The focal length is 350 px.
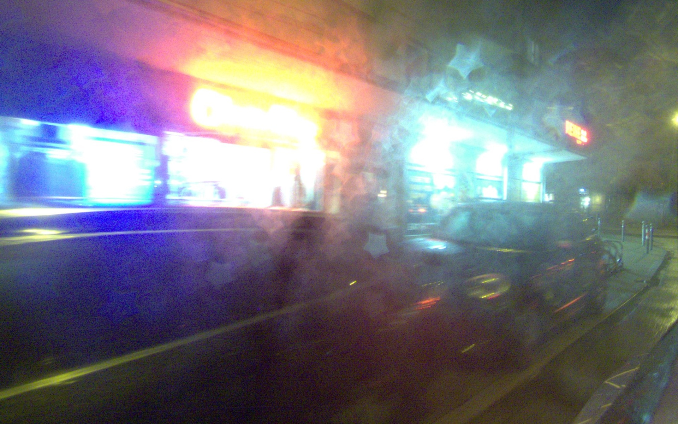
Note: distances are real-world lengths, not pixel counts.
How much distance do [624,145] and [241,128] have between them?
50742 millimetres

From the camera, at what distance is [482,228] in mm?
5419

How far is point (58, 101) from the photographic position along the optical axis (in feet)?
17.0

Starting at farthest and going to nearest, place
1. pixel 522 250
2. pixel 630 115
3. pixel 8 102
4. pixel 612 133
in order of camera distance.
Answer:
1. pixel 630 115
2. pixel 612 133
3. pixel 8 102
4. pixel 522 250

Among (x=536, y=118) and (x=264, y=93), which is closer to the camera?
(x=264, y=93)

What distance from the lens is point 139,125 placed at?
5889 mm

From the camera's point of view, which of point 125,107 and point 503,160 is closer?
point 125,107

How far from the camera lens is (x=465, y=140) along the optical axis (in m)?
12.3

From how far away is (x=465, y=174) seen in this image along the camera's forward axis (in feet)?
41.0

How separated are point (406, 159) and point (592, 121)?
38569 mm

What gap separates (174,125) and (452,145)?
892 centimetres

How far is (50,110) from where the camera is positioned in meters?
5.14

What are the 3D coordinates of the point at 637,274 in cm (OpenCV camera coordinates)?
(695, 146, 803)

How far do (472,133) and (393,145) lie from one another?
302cm

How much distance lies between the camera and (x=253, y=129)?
7153 mm

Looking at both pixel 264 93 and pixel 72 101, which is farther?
pixel 72 101

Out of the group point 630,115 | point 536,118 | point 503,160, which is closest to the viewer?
point 503,160

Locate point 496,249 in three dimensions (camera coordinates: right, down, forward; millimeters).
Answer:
(1812, 451, 3917)

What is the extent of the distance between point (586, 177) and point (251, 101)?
45679 mm

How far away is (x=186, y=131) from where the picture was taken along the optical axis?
6.28 metres

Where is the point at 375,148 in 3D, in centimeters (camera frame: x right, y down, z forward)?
(113, -157, 957)

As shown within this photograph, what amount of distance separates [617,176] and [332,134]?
45311 millimetres

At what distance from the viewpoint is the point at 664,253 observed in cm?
1149
